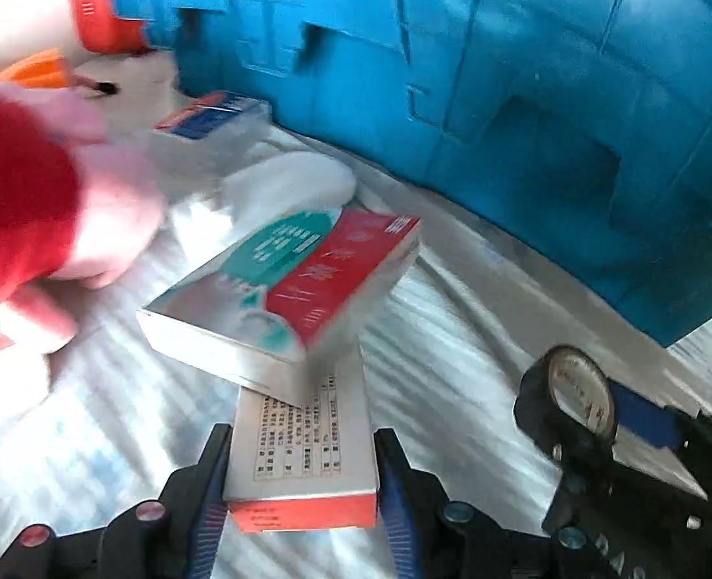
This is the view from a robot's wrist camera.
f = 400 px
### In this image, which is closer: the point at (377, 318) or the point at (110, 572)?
the point at (110, 572)

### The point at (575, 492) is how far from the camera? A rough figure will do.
~97 millimeters

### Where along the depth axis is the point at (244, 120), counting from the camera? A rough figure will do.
~265 millimeters

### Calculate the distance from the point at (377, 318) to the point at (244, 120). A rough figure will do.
~177 millimeters

